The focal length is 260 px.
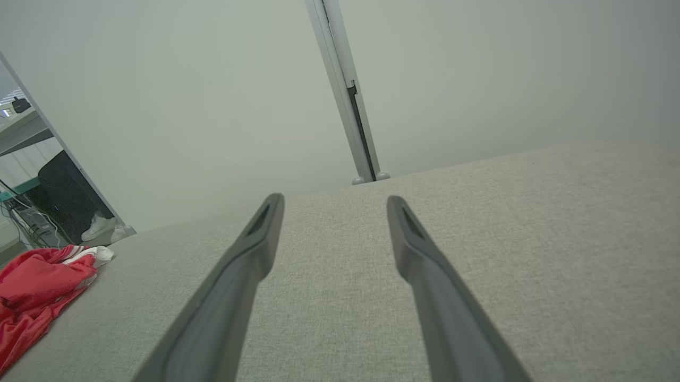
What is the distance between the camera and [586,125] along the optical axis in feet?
1.89

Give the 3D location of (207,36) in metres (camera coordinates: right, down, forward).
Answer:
(-0.316, -0.367, 0.620)

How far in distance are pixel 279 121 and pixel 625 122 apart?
82.7 cm

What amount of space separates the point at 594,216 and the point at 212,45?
77.5 cm

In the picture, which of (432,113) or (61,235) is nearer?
(432,113)

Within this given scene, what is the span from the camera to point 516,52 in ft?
1.76

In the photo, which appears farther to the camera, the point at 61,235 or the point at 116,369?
the point at 61,235

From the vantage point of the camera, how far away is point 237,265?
7.2 centimetres

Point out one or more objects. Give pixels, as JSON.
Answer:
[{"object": "garment", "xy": [37, 286]}]

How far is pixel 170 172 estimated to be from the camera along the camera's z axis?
84.2cm

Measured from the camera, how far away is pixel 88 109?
2.537 feet

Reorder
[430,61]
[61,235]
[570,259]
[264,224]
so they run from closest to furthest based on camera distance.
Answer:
1. [264,224]
2. [570,259]
3. [430,61]
4. [61,235]

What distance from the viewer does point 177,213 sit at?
0.93m

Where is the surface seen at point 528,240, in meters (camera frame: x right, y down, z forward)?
(0.174, 0.049, 0.233)

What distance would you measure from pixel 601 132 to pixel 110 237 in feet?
7.48

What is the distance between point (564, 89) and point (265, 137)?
2.389ft

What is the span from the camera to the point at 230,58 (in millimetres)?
637

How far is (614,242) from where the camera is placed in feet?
0.68
